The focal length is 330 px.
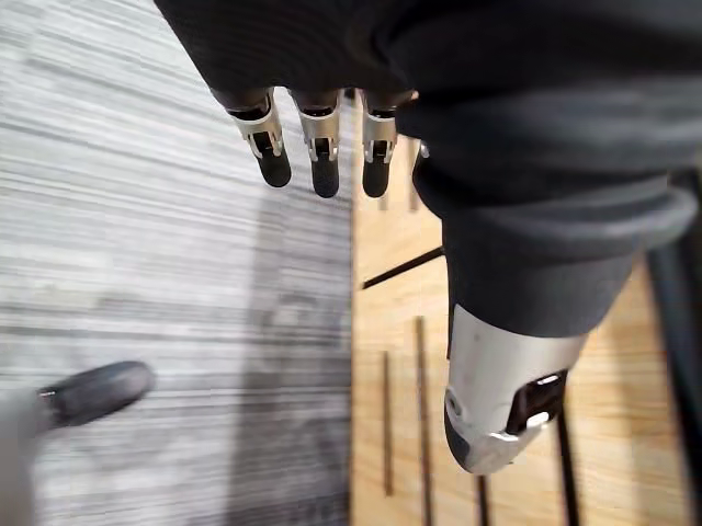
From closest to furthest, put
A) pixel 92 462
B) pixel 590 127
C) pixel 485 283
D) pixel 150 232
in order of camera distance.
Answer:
pixel 590 127
pixel 485 283
pixel 92 462
pixel 150 232

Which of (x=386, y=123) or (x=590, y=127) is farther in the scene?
(x=386, y=123)

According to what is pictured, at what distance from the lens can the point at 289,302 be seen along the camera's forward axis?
0.67 meters

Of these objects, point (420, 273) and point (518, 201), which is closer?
point (518, 201)

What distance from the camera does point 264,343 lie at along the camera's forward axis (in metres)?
0.63

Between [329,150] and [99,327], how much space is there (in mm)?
543

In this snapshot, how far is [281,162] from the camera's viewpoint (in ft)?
0.53

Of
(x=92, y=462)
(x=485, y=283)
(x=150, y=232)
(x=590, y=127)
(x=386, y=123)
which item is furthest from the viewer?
(x=150, y=232)

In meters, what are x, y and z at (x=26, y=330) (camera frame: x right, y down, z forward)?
(-0.476, 0.081, 0.471)

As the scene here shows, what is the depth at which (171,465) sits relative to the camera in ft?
1.66

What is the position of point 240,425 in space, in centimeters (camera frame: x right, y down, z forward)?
(-20.4, 26.0, 56.8)

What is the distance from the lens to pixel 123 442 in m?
0.48

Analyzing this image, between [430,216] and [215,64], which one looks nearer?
[215,64]

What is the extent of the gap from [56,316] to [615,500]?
2.291ft

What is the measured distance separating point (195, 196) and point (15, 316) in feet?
1.07

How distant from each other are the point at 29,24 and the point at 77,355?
0.60 meters

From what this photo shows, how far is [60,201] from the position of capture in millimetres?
537

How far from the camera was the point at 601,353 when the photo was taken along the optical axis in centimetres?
27.6

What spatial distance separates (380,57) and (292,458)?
0.65 meters

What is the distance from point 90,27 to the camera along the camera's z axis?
0.63m

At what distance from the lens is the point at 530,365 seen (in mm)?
72

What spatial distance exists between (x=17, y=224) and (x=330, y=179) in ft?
1.95

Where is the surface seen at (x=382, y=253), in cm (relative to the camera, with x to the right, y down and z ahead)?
(4.1, -3.8, 61.8)
